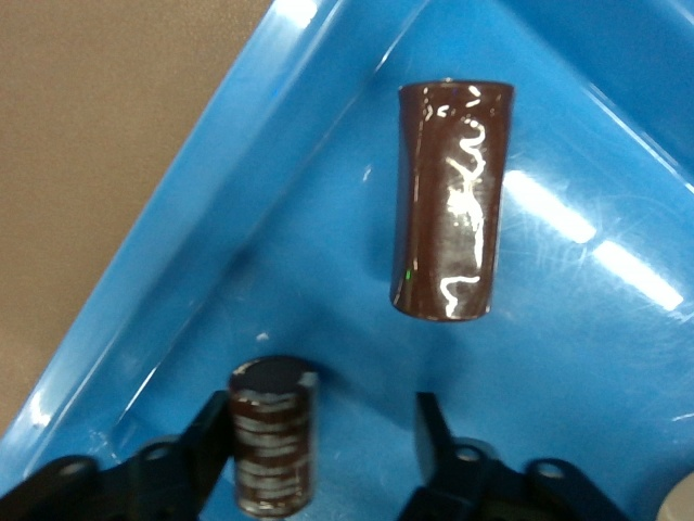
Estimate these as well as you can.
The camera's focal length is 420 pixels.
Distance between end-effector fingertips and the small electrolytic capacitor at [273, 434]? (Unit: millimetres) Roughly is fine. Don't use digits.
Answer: thirty-seven millimetres
